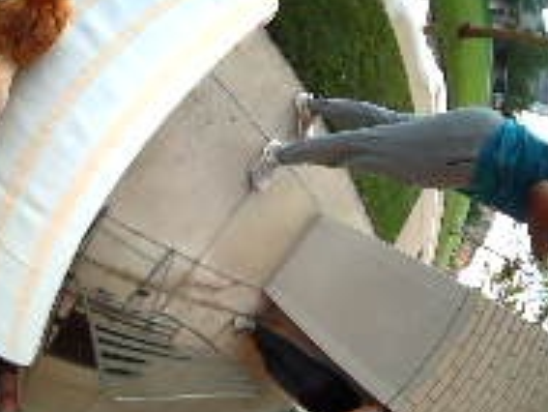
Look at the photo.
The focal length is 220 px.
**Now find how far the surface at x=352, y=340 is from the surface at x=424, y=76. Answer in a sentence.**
The real-world distance between the surface at x=424, y=76 and the surface at x=352, y=340 is approximately 3.13 metres.

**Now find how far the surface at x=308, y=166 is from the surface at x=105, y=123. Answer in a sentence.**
The real-world distance between the surface at x=105, y=123 and the surface at x=308, y=166 is approximately 1.41 metres.

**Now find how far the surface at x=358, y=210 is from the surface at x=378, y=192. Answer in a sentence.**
The real-world distance between the surface at x=378, y=192 and the surface at x=358, y=210 is approximately 0.37 metres.

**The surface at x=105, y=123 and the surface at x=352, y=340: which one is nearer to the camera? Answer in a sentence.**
For the surface at x=105, y=123 versus the surface at x=352, y=340, closer to the camera is the surface at x=105, y=123.

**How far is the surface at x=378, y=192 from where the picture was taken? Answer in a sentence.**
Seen from the camera, the surface at x=378, y=192 lies at a depth of 2.31 metres.

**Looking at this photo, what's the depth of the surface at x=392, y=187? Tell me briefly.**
The camera depth at the surface at x=392, y=187 is 2.54 metres.

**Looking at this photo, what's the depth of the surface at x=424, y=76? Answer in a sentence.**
In this image, the depth of the surface at x=424, y=76 is roughly 2.26 metres.

